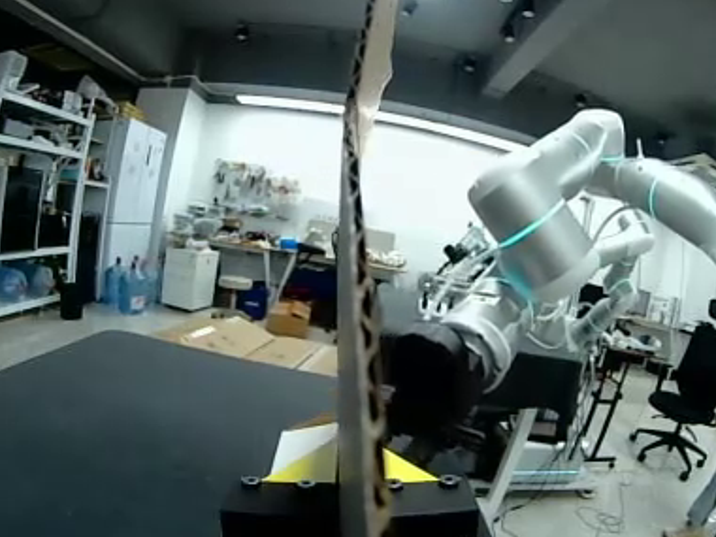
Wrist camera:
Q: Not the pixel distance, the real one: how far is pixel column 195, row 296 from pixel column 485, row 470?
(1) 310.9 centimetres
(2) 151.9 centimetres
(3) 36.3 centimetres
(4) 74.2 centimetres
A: 1
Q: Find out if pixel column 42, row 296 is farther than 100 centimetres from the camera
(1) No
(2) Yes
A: 2
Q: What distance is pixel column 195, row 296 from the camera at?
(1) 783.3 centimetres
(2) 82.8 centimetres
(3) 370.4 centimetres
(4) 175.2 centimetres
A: 3
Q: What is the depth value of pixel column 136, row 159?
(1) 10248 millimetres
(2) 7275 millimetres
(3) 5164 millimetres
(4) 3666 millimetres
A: 4
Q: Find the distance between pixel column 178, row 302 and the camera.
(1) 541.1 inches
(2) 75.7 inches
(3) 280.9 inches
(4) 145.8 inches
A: 4
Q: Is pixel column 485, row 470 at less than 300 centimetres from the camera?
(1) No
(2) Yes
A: 2
